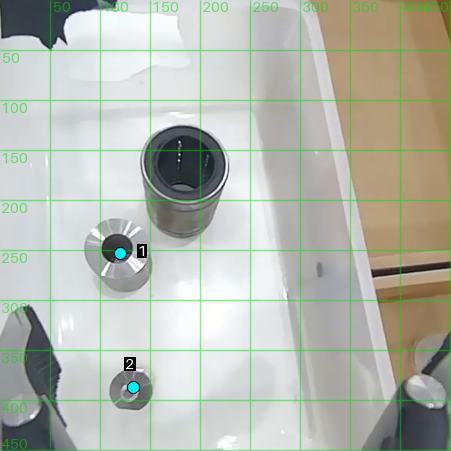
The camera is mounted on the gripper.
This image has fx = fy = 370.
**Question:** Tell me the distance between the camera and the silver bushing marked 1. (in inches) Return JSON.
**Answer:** {"value_in": 9.0}

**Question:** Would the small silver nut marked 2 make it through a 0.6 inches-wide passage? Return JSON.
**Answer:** {"value": false}

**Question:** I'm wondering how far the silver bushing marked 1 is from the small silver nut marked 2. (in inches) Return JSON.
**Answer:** {"value_in": 3.3}

